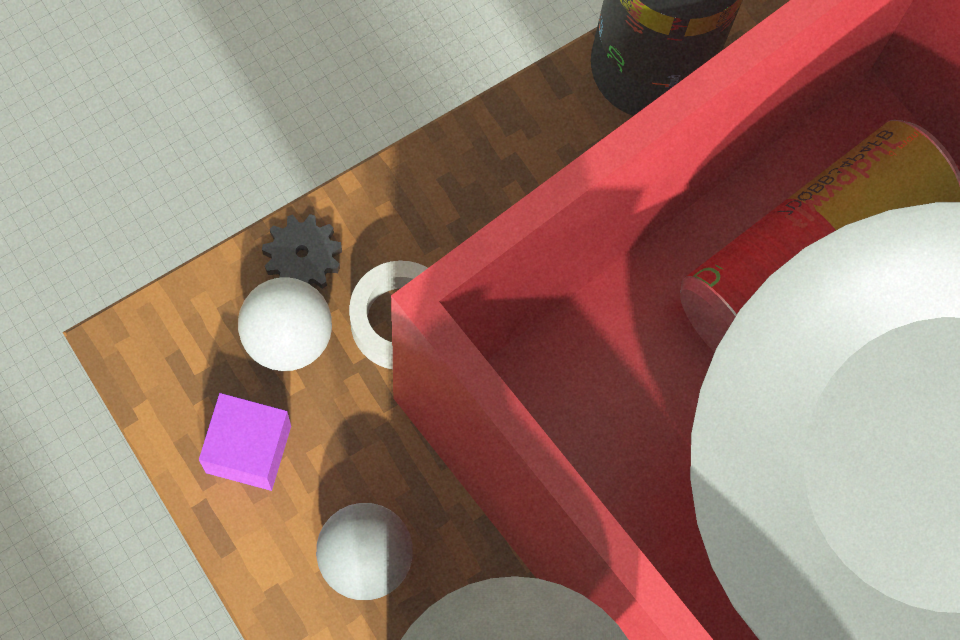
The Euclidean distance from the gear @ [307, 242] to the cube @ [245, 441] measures 106 mm.
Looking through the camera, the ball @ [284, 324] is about 822 mm away.
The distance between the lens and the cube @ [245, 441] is 818 mm.
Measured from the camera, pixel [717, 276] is 826 mm away.
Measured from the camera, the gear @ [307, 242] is 869 mm away.
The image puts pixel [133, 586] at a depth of 1749 mm.
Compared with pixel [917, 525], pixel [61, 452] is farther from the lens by 1064 mm.
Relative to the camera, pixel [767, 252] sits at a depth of 827 mm.
